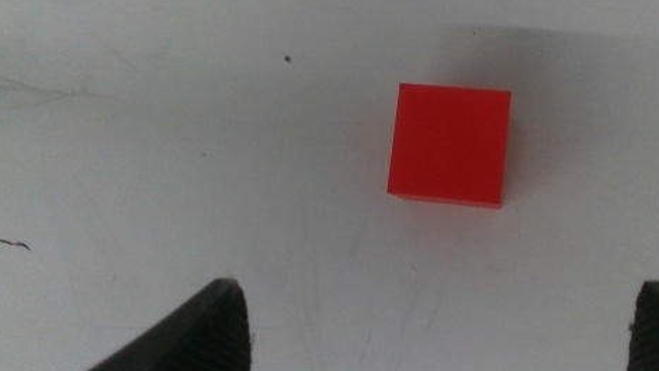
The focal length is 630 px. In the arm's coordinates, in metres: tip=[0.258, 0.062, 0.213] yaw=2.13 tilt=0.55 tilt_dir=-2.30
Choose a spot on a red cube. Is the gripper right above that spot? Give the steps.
Red cube: pixel (451, 128)
Where the gripper would land: (489, 288)
Error right in the image ≈ -0.013 m
Error up in the image ≈ 0.070 m
Image right, in the arm's axes = (cos(yaw), sin(yaw)) = (cos(2.13), sin(2.13)) = (-0.531, 0.848)
Image up, in the arm's axes = (-sin(yaw), cos(yaw)) = (-0.848, -0.531)
Move = error right × image right + error up × image up = -0.013 × (-0.531, 0.848) + 0.070 × (-0.848, -0.531) = (-0.052, -0.048) m
New position = tip + move = (0.258, 0.062) + (-0.052, -0.048) = (0.206, 0.014) m
Distance to move = √((-0.052)² + (-0.048)²) = 0.071 m
Lined up (within 0.02 m)? 0.071 ≥ 0.02, so no
